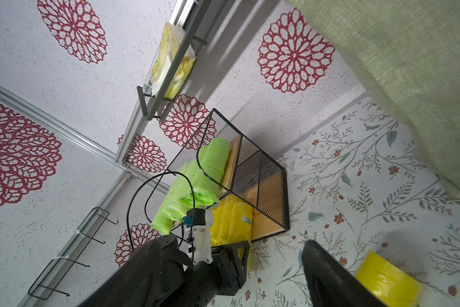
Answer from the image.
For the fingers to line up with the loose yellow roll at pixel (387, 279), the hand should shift 16.4 cm to the right.
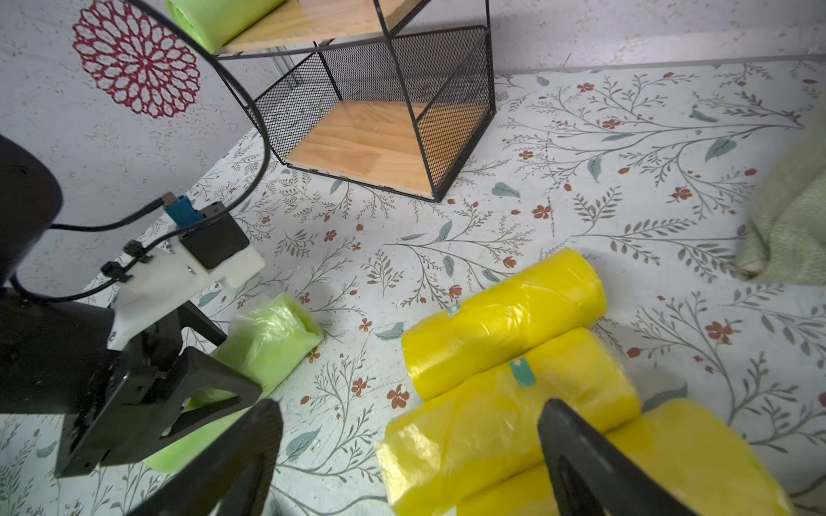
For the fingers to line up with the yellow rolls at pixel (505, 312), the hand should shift 6.1 cm to the right.
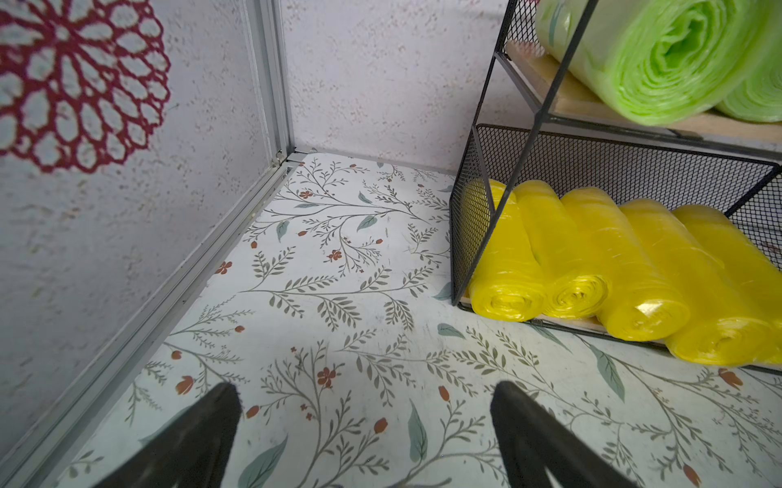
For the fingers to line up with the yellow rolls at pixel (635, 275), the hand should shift 19.4 cm to the right.
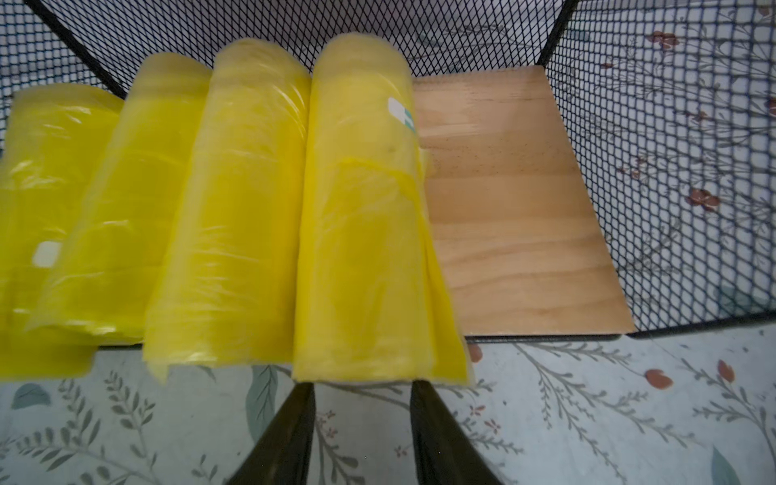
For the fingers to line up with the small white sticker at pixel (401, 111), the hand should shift 1.2 cm to the right.
